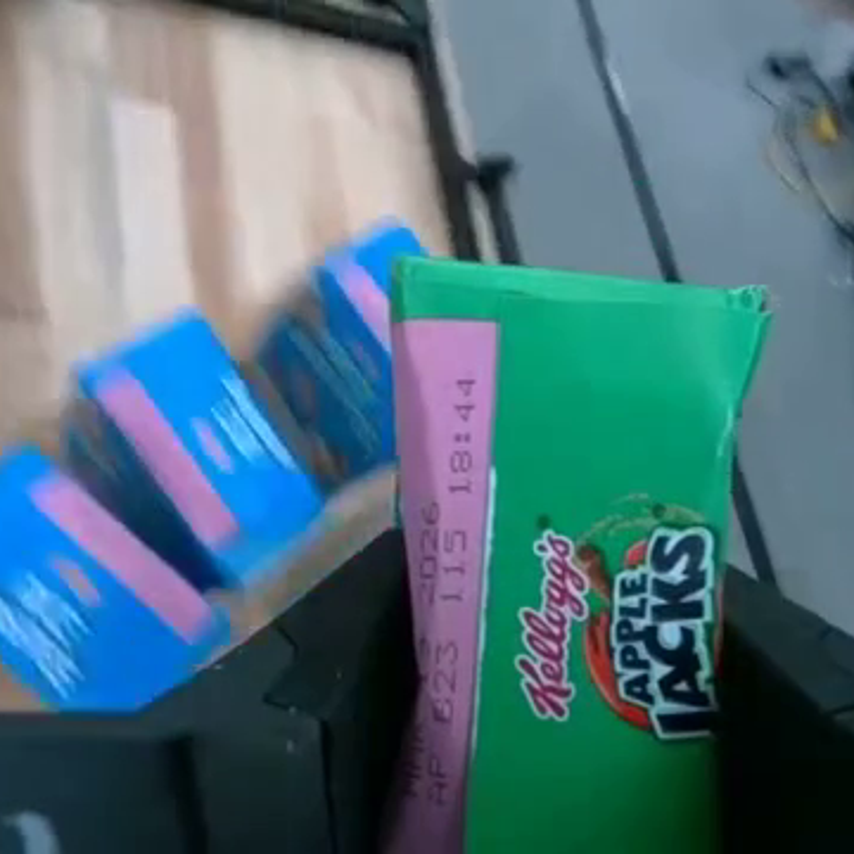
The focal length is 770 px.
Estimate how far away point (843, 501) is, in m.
2.213
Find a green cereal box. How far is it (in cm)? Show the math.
Position in the image: (568, 375)
Endpoints: (408, 554), (719, 566)
Size in pixels = √((719 − 408)² + (566 − 554)²) = 311 px
Actual size ≈ 3.0 cm
Distance = focal length × actual size / size in pixels = 770 × 3.0 / 311 = 7.4 cm
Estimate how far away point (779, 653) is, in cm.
6.8
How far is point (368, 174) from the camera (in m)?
0.659
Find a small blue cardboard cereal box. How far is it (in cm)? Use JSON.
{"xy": [98, 627], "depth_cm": 18.1}
